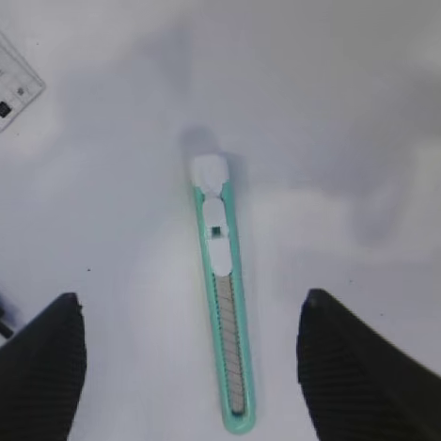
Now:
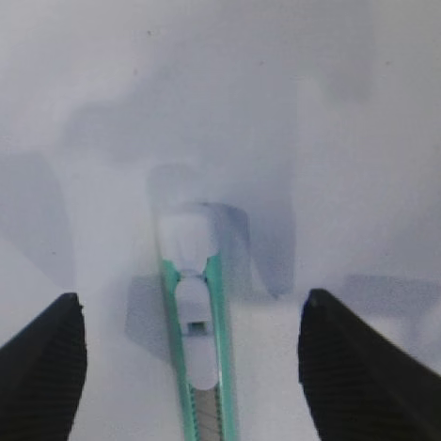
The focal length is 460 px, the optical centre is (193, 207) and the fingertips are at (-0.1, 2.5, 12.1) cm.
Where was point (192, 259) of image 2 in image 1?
[212, 185]
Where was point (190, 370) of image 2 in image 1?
[212, 263]
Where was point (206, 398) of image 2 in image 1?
[223, 281]
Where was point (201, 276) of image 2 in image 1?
[219, 197]
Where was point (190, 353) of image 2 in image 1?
[212, 250]
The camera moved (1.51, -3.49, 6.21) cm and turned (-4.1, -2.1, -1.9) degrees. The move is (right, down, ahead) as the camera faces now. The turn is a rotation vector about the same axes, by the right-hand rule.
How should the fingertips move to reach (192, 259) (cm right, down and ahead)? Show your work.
In image 1: (212, 185)
Lens distortion: small
Without the rotation = (212, 185) rotated by (4.1, 2.1, 1.9) degrees = (230, 153)
Shift in y = 153 - 259 = -106 px
Pixels from centre = 153 - 207 = -54 px
Depth = (focal length · move down - pixels from centre · move ahead) / shift = (460 · (-3.49) - (-54) · 6.21) / (-106) = (-1605.4 - (-335.34)) / (-106) = -1270.06 / (-106) = 12.0 cm
Right of the camera = (x - centre x) · depth / focal length = (192 - 193) · 12.0 / 460 = 0.0 cm
Down from the camera = (y - centre y) · depth / focal length = (259 - 207) · 12.0 / 460 = 1.4 cm
From the fingertips = (right, down, depth) - fingertips = (0.0, 1.4, 12.0) - (-0.1, 2.5, 12.1) = (0.1, -1.1, -0.1) cm
Between the fingers? maybe
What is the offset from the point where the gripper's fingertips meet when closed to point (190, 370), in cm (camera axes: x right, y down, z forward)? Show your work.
In image 1: (212, 263)
Lens distortion: small
Without the rotation = (212, 263) rotated by (4.1, 2.1, 1.9) degrees = (227, 231)
Shift in y = 231 - 370 = -139 px
Pixels from centre = 231 - 207 = 24 px
Depth = (focal length · move down - pixels from centre · move ahead) / shift = (460 · (-3.49) - 24 · 6.21) / (-139) = (-1605.4 - 149.04) / (-139) = -1754.44 / (-139) = 12.6 cm
Right of the camera = (x - centre x) · depth / focal length = (190 - 193) · 12.6 / 460 = -0.1 cm
Down from the camera = (y - centre y) · depth / focal length = (370 - 207) · 12.6 / 460 = 4.5 cm
From the fingertips = (right, down, depth) - fingertips = (-0.1, 4.5, 12.6) - (-0.1, 2.5, 12.1) = (0.0, 2.0, 0.5) cm
Between the fingers? no
